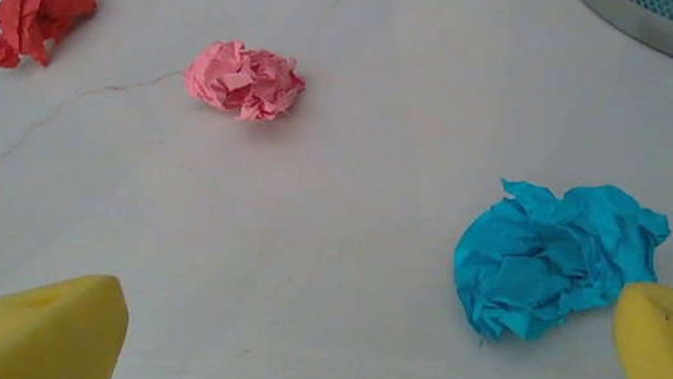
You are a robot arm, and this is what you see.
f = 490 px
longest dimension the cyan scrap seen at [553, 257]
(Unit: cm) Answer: Approx. 5.8 cm.
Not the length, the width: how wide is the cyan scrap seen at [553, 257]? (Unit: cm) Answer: Approx. 3.9 cm.
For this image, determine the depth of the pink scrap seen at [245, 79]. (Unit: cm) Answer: Approx. 21.0 cm.
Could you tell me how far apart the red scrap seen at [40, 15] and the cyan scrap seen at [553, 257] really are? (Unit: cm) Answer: Approx. 28.9 cm.
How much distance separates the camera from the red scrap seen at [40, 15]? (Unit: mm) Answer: Approx. 274 mm.
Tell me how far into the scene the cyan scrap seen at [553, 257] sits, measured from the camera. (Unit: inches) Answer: Approx. 6.0 in.
